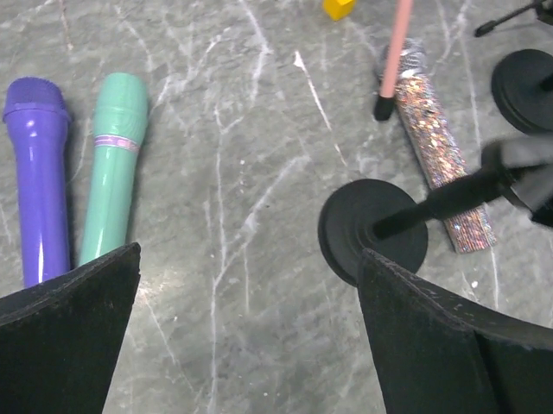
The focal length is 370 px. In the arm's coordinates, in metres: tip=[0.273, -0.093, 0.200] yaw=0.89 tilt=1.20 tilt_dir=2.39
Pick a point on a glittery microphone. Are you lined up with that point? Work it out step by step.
Glittery microphone: pixel (417, 103)
Where the gripper would land if it went straight down: (216, 292)
Error right in the image ≈ 0.190 m
Error up in the image ≈ 0.188 m
Image right, in the arm's axes = (cos(yaw), sin(yaw)) = (cos(0.89), sin(0.89)) = (0.629, 0.777)
Image up, in the arm's axes = (-sin(yaw), cos(yaw)) = (-0.777, 0.629)
Move = error right × image right + error up × image up = 0.190 × (0.629, 0.777) + 0.188 × (-0.777, 0.629) = (-0.027, 0.266) m
Target = tip + move = (0.273, -0.093) + (-0.027, 0.266) = (0.246, 0.173) m
Length of the move = √((-0.027)² + 0.266²) = 0.267 m
Lined up (within 0.02 m)? 0.267 ≥ 0.02, so no
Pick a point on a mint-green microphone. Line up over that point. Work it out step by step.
Mint-green microphone: pixel (119, 116)
Where the gripper would land if it went straight down: (216, 292)
Error right in the image ≈ -0.091 m
Error up in the image ≈ 0.138 m
Image right, in the arm's axes = (cos(yaw), sin(yaw)) = (cos(0.89), sin(0.89)) = (0.629, 0.777)
Image up, in the arm's axes = (-sin(yaw), cos(yaw)) = (-0.777, 0.629)
Move = error right × image right + error up × image up = -0.091 × (0.629, 0.777) + 0.138 × (-0.777, 0.629) = (-0.164, 0.016) m
Target = tip + move = (0.273, -0.093) + (-0.164, 0.016) = (0.109, -0.077) m
Length of the move = √((-0.164)² + 0.016²) = 0.165 m
Lined up before the move (within 0.02 m)? 0.165 ≥ 0.02, so no
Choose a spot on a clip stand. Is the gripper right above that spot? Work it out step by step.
Clip stand: pixel (544, 172)
Where the gripper would land if it went straight down: (216, 292)
Error right in the image ≈ 0.125 m
Error up in the image ≈ 0.037 m
Image right, in the arm's axes = (cos(yaw), sin(yaw)) = (cos(0.89), sin(0.89)) = (0.629, 0.777)
Image up, in the arm's axes = (-sin(yaw), cos(yaw)) = (-0.777, 0.629)
Move = error right × image right + error up × image up = 0.125 × (0.629, 0.777) + 0.037 × (-0.777, 0.629) = (0.050, 0.120) m
Target = tip + move = (0.273, -0.093) + (0.050, 0.120) = (0.323, 0.027) m
Length of the move = √(0.050² + 0.120²) = 0.130 m
Lined up (within 0.02 m)? 0.130 ≥ 0.02, so no
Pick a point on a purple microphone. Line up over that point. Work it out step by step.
Purple microphone: pixel (35, 114)
Where the gripper would land if it went straight down: (216, 292)
Error right in the image ≈ -0.153 m
Error up in the image ≈ 0.131 m
Image right, in the arm's axes = (cos(yaw), sin(yaw)) = (cos(0.89), sin(0.89)) = (0.629, 0.777)
Image up, in the arm's axes = (-sin(yaw), cos(yaw)) = (-0.777, 0.629)
Move = error right × image right + error up × image up = -0.153 × (0.629, 0.777) + 0.131 × (-0.777, 0.629) = (-0.198, -0.036) m
Target = tip + move = (0.273, -0.093) + (-0.198, -0.036) = (0.075, -0.129) m
Length of the move = √((-0.198)² + (-0.036)²) = 0.201 m
Lined up before the move (within 0.02 m)? 0.201 ≥ 0.02, so no
